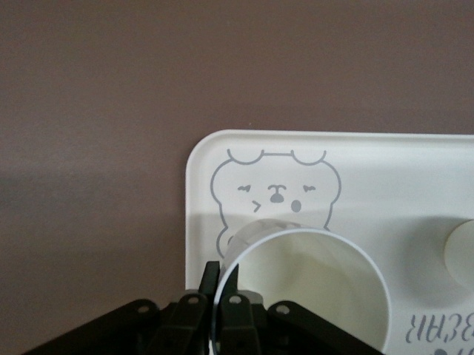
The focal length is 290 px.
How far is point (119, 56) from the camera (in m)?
0.22
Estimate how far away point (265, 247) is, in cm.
20.8
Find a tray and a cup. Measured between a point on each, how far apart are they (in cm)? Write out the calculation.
Tray: at (392, 192), depth ≈ 23.2 cm
Cup: at (460, 243), depth ≈ 22.2 cm
Difference in the image plane ≈ 6.2 cm
Depth difference = 23.2 − 22.2 = 1.0 cm
Distance = √(difference in the image plane² + depth difference²) = √(6.2² + 1.0²) = 6.3 cm
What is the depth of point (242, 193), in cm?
22.5
